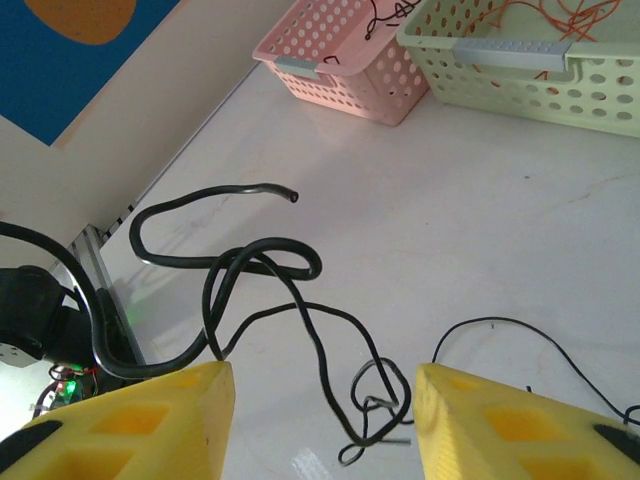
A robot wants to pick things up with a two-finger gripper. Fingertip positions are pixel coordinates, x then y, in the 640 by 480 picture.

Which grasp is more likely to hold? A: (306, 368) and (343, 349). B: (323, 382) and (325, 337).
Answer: A

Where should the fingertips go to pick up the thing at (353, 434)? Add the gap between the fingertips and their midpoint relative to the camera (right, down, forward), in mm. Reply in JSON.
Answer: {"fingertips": [[313, 380], [341, 366]], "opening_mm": 25, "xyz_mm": [7, 101, 298]}

